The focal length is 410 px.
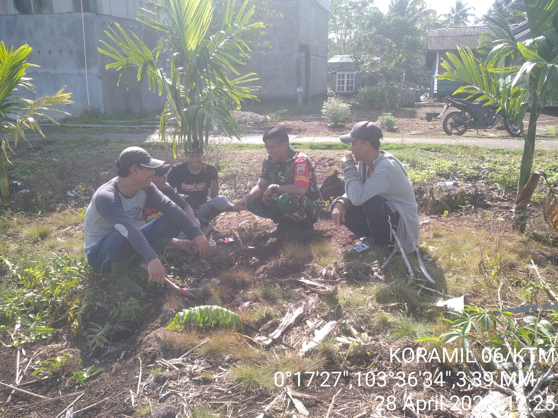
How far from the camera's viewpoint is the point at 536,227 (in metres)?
4.16

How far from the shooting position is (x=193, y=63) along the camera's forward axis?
4113 millimetres

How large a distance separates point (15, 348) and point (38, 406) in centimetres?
68

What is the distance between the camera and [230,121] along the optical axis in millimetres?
4164

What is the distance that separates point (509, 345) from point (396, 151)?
243 inches

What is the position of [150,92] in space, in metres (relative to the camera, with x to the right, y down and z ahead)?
(-5.45, -4.95, 17.48)

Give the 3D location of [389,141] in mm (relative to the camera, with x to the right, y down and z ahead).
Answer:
(2599, -1578, 9656)

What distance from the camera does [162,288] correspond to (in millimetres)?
3406

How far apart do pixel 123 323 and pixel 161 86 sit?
2413 millimetres

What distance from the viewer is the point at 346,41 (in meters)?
49.7

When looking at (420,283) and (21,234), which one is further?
(21,234)

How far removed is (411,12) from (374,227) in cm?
4143

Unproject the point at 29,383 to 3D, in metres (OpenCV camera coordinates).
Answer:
(-1.51, 1.06, 2.51)

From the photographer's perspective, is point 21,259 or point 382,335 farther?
point 21,259

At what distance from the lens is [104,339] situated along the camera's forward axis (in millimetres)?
2828

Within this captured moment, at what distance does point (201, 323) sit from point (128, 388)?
570 millimetres

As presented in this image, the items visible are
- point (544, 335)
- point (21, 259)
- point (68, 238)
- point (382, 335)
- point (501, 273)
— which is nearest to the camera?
point (544, 335)

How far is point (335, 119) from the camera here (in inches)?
520

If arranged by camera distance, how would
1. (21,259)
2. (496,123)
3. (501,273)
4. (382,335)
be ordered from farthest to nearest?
1. (496,123)
2. (21,259)
3. (501,273)
4. (382,335)

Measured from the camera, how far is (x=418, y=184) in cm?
544

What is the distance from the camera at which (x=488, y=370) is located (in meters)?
2.27

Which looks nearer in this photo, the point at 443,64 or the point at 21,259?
the point at 21,259

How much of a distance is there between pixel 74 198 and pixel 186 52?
321 centimetres
